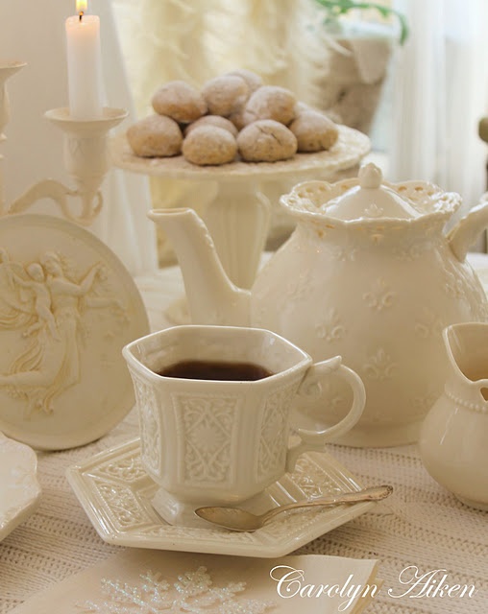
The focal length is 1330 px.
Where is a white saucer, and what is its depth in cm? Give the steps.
Pixel: (144, 529)
Endpoints: (81, 503), (369, 508)
Apparent size = √((369 − 81)² + (508 − 503)²) = 288 px
Real size ≈ 15.2 cm
Distance from the camera = focal length × real size ÷ apparent size = 1330 × 15.2 ÷ 288 = 70.2 cm
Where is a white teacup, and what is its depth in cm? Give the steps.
Pixel: (225, 415)
Endpoints: (142, 448), (346, 367)
Apparent size = √((346 − 142)² + (448 − 367)²) = 219 px
Real size ≈ 11.3 cm
Distance from the camera = focal length × real size ÷ apparent size = 1330 × 11.3 ÷ 219 = 68.6 cm
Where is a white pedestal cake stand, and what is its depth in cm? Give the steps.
Pixel: (246, 195)
Endpoints: (117, 166), (367, 153)
Apparent size = √((367 − 117)² + (166 − 153)²) = 250 px
Real size ≈ 20.9 cm
Distance from the camera = focal length × real size ÷ apparent size = 1330 × 20.9 ÷ 250 = 111.2 cm
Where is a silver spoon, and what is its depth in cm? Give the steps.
Pixel: (256, 522)
Endpoints: (197, 514), (391, 491)
Apparent size = √((391 − 197)² + (514 − 491)²) = 195 px
Real size ≈ 10.1 cm
Distance from the camera = focal length × real size ÷ apparent size = 1330 × 10.1 ÷ 195 = 68.9 cm
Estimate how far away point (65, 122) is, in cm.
80.2
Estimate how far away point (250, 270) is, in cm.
114.2
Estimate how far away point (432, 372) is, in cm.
79.5
